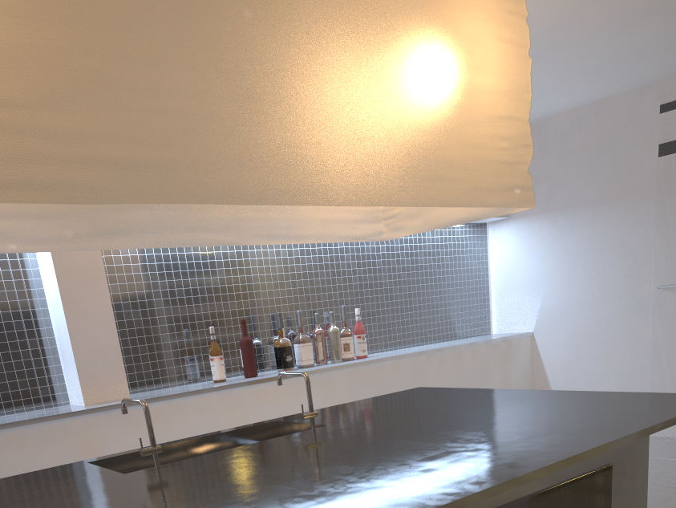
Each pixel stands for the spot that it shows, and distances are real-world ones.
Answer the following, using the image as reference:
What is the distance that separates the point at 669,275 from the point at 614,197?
1.21 feet

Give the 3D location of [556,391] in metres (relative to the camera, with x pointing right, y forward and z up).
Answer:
(0.50, 1.49, -0.29)

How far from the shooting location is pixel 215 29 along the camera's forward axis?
3.35 ft

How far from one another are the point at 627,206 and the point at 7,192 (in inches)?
92.3

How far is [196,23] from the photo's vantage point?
1.01 meters

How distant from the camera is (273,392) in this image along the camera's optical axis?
6.87ft

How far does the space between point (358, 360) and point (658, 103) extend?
1.34 m

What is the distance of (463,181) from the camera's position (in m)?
1.31

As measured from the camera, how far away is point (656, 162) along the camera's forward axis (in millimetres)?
2601

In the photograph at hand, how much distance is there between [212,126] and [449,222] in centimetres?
74

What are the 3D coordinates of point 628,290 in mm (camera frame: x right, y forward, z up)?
(1104, 2638, -135)

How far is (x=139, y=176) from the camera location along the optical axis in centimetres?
92

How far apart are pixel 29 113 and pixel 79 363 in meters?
1.12

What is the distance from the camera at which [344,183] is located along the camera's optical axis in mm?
1132

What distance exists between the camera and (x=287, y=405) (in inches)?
83.5

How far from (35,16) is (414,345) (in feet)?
6.95

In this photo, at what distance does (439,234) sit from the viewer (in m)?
2.95

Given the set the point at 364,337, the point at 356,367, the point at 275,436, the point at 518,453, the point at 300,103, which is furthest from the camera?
the point at 364,337

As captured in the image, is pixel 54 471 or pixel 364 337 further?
pixel 364 337

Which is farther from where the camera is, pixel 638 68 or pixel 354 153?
pixel 638 68

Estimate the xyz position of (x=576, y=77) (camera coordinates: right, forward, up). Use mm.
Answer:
(767, 2480, 521)

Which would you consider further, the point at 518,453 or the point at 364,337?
the point at 364,337

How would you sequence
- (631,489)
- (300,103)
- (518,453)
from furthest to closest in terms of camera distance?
1. (631,489)
2. (300,103)
3. (518,453)
